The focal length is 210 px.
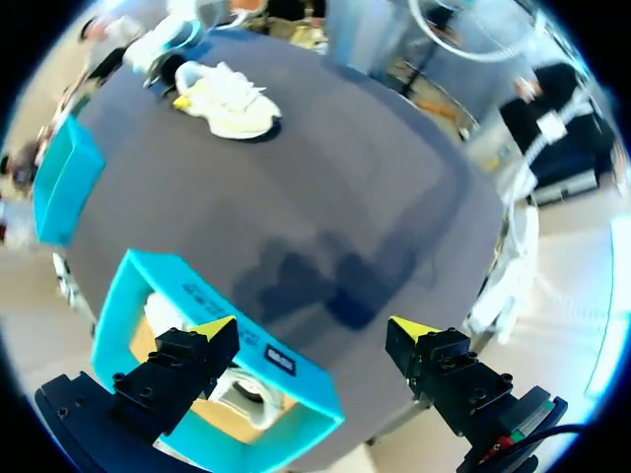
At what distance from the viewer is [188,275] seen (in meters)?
0.302

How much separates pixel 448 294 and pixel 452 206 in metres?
0.203

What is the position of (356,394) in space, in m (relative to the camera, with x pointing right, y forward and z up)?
(0.088, 0.341, -0.319)

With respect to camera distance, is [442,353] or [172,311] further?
[172,311]

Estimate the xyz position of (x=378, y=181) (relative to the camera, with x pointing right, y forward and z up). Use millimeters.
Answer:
(128, 393, 119)

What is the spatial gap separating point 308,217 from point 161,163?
35.7 cm

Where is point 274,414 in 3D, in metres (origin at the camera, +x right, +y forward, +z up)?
(-0.060, 0.233, -0.265)

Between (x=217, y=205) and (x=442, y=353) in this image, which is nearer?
(x=442, y=353)

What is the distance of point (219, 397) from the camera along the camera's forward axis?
20.4 centimetres

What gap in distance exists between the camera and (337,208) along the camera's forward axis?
0.377 metres

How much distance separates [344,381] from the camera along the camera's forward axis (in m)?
0.342

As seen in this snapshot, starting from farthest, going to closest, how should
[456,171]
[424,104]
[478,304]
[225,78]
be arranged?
[424,104], [478,304], [456,171], [225,78]

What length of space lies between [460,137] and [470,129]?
287mm

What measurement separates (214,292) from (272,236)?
0.143 metres

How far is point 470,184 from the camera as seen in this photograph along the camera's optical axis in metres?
0.426

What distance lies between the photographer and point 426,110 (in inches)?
53.56

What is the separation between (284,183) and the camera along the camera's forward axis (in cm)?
37.2

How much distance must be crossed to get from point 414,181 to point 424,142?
0.420 ft

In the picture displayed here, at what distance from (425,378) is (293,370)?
257 mm

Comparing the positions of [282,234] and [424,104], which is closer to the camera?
[282,234]

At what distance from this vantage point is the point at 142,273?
19.6cm

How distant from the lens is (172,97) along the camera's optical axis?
14.56 inches

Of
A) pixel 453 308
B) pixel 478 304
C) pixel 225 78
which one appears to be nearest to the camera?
pixel 225 78
